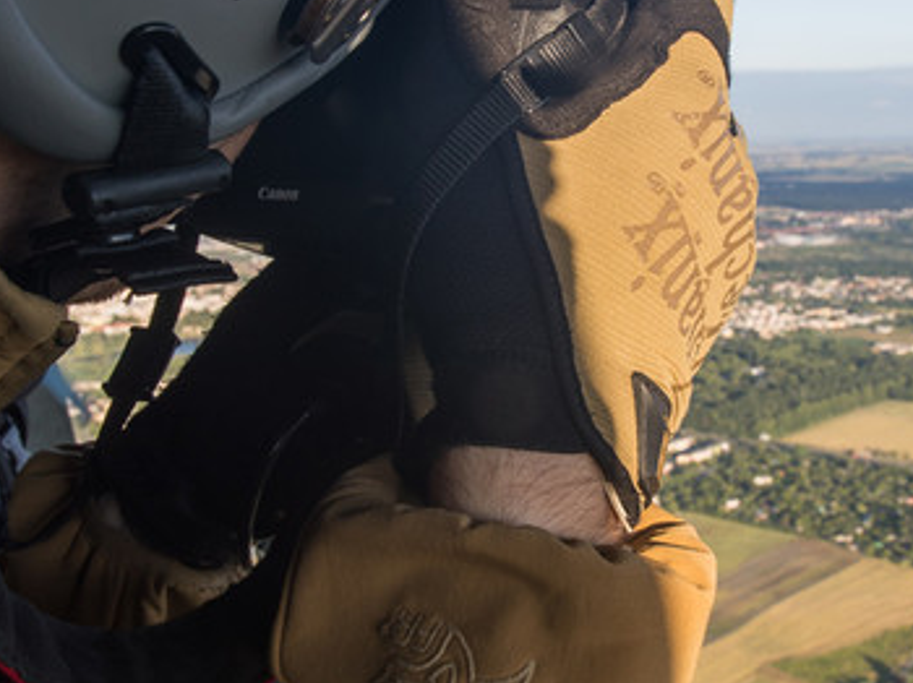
How far away from the viewer does the black tactical glove at pixel (564, 199) sit? Round it. Tell me briefly.
I'd estimate 44 centimetres.
Need depth of the helmet strap buckle at pixel (142, 186) from the camera. Round it. Tell me briefly.
Roughly 36 centimetres.
distance the helmet strap buckle at pixel (142, 186) and the black tactical glove at pixel (564, 199)
Round it. Tell me briefly.
Roughly 13 centimetres.
